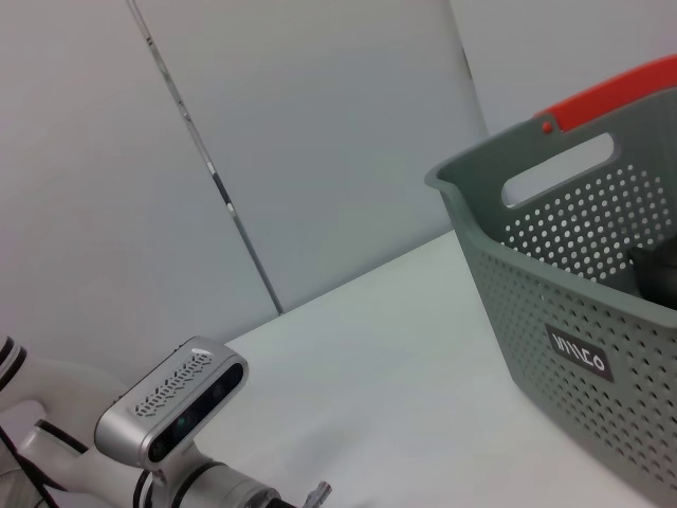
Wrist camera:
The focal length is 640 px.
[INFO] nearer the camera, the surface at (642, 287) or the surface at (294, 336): The surface at (642, 287)
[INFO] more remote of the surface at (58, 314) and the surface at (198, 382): The surface at (58, 314)
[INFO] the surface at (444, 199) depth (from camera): 0.454 m
